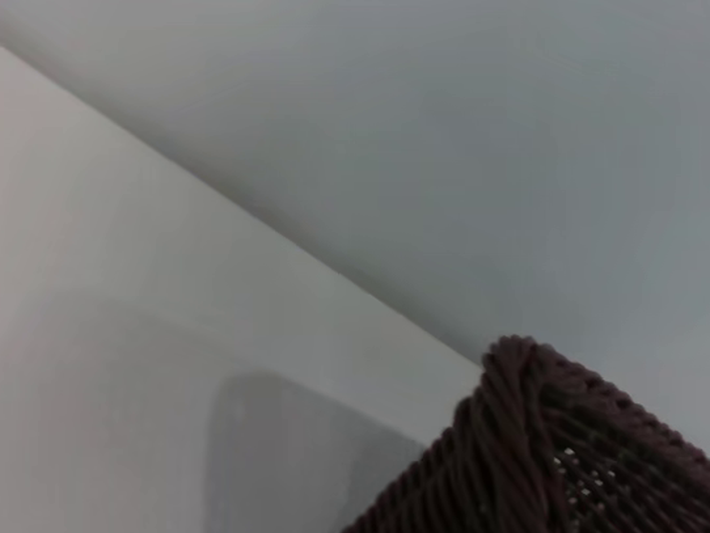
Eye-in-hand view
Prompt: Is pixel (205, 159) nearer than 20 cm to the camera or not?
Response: Nope

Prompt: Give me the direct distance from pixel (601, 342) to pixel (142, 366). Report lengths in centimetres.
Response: Roughly 29.7 cm

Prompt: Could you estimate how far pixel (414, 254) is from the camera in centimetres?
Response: Roughly 40.1 cm

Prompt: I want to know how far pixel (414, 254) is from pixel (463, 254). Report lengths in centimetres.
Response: Roughly 2.5 cm

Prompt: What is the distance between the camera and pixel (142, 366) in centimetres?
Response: Roughly 25.6 cm

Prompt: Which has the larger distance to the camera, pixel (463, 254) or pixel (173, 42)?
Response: Pixel (463, 254)

